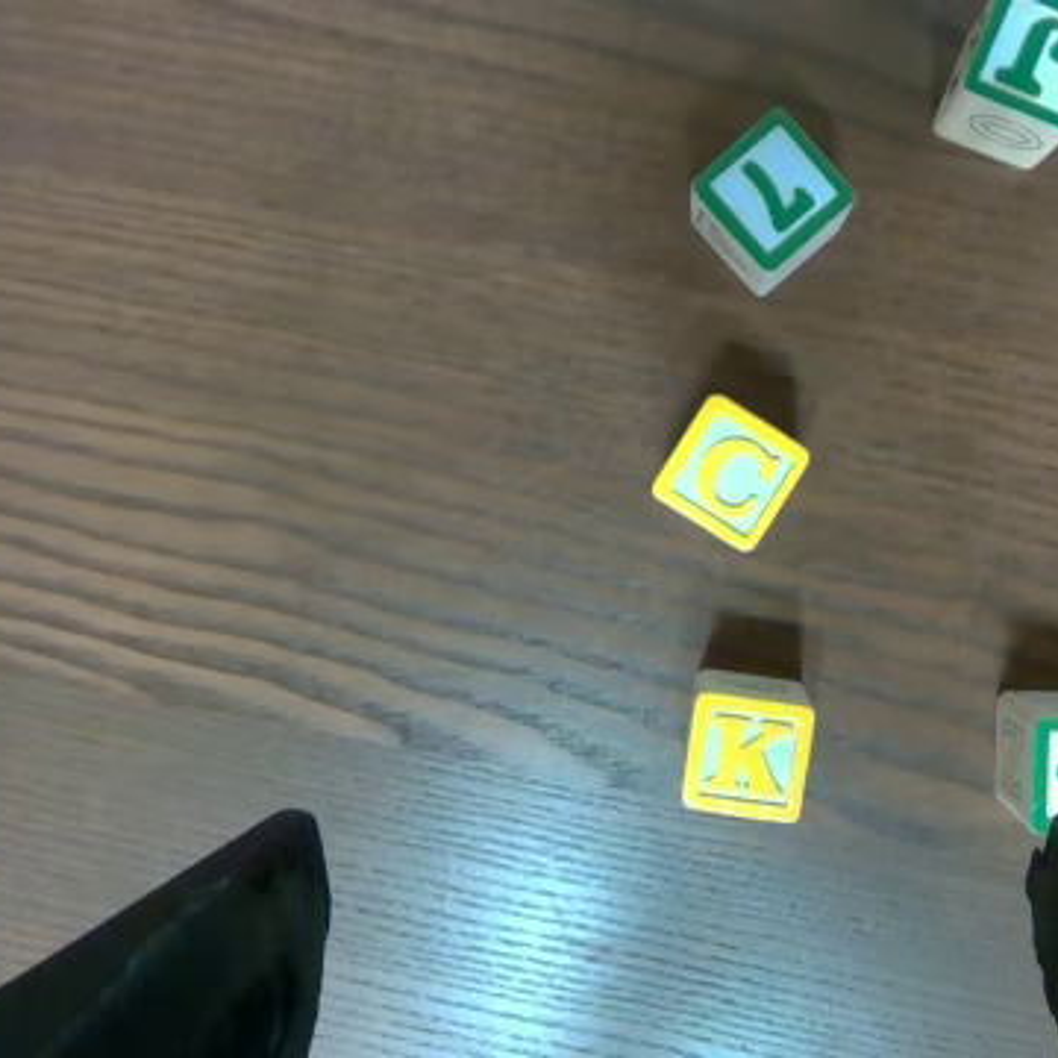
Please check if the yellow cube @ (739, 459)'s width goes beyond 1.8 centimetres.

Yes

